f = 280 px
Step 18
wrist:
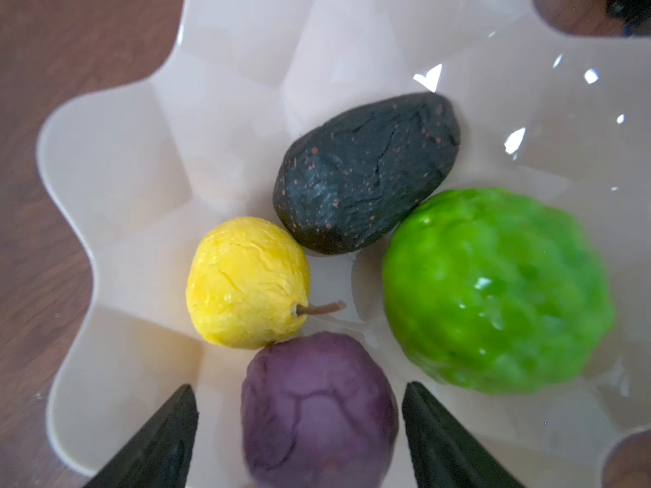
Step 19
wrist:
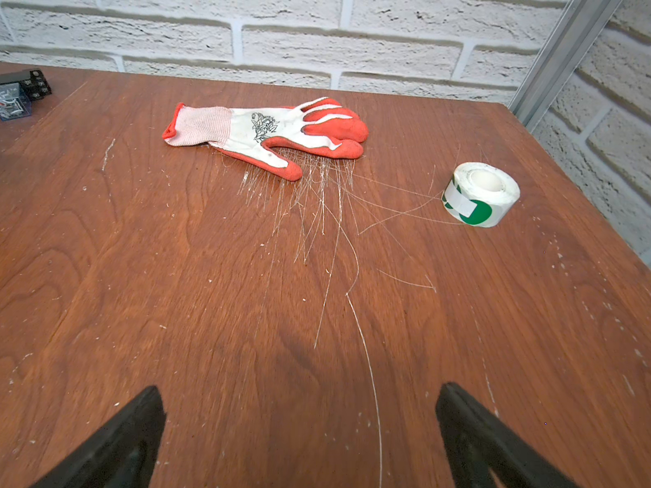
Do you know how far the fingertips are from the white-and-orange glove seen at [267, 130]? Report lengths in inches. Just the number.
11
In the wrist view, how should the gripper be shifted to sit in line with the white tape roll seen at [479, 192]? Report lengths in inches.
6 right / 1 up
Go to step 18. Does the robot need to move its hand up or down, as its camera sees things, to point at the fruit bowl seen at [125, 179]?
up
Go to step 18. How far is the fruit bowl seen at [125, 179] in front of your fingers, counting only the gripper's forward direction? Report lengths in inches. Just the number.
2
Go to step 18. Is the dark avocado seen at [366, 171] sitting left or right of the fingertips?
right
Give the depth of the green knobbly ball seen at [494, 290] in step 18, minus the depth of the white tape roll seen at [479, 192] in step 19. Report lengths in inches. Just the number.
-6
